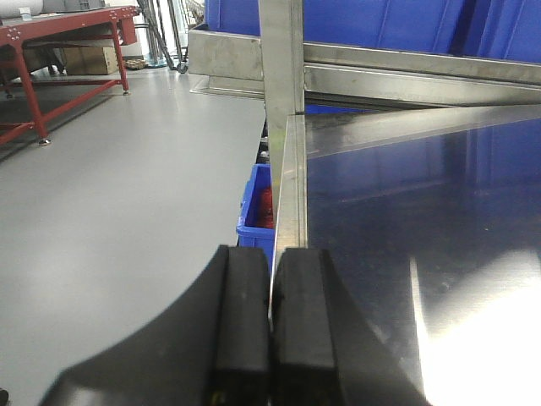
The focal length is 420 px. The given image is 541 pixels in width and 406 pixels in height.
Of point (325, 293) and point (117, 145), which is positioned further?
point (117, 145)

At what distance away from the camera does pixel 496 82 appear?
2.164 ft

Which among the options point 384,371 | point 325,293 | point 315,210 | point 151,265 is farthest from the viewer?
point 151,265

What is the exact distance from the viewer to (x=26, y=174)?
228.9cm

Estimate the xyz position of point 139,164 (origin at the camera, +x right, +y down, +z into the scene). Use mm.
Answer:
(-705, -106, 2345)

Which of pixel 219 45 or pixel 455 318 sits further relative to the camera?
pixel 219 45

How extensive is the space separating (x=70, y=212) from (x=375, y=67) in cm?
162.6

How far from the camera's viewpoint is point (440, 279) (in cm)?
30.6

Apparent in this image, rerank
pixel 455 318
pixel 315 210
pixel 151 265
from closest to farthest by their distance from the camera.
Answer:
pixel 455 318 → pixel 315 210 → pixel 151 265

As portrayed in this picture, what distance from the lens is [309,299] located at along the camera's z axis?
8.8 centimetres

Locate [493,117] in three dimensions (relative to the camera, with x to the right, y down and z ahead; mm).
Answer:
(328, -95, 605)

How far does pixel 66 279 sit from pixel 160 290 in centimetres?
34.4

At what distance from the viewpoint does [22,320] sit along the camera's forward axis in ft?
4.151

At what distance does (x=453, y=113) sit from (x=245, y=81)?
32.9 centimetres

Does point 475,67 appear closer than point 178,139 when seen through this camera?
Yes

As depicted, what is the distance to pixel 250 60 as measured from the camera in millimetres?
672

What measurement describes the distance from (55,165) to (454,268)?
2466 millimetres

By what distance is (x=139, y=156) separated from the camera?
2.467 m

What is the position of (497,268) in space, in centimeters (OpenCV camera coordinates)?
(18.2, 6.7, 32.9)

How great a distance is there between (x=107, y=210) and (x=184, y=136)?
3.238ft

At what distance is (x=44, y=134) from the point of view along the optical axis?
268.7cm

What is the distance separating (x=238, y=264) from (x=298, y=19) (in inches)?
22.12

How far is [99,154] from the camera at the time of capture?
8.249 feet
